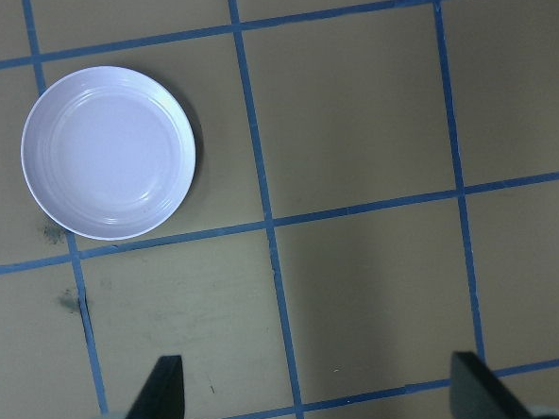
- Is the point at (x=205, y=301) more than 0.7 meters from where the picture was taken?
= No
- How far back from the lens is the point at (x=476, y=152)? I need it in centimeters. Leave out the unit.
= 53.3
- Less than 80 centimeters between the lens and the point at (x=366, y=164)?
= Yes
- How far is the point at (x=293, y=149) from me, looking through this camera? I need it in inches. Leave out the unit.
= 20.8
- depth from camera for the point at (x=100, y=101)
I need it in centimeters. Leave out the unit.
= 51.1
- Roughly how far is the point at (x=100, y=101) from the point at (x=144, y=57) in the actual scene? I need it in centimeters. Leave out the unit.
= 7.4
